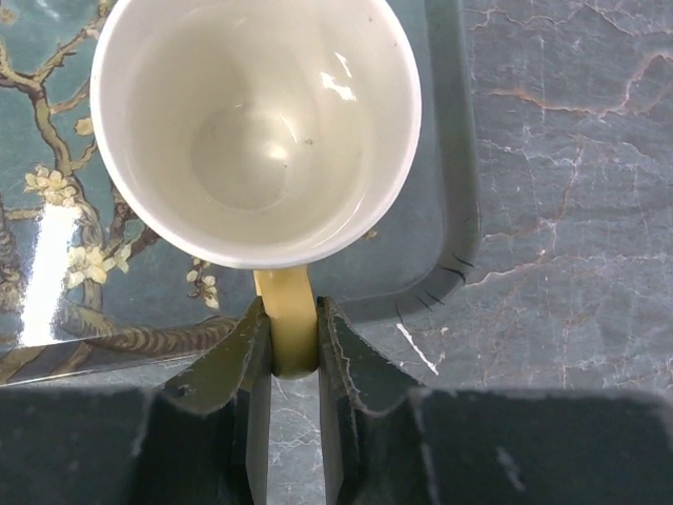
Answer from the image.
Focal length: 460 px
**Between the surface at (643, 380) and the surface at (329, 300), what's the distance?
(a) 16.9 inches
(b) 9.1 inches**
b

**Looking at this photo, would you say the surface at (278, 256) is nearer to the camera than the surface at (643, 380)?
(a) Yes
(b) No**
a

**Taking depth into account, what's the distance between the surface at (278, 256) and the surface at (16, 356)?
(a) 6.0 inches
(b) 3.7 inches
(c) 2.3 inches
(d) 9.5 inches**
a

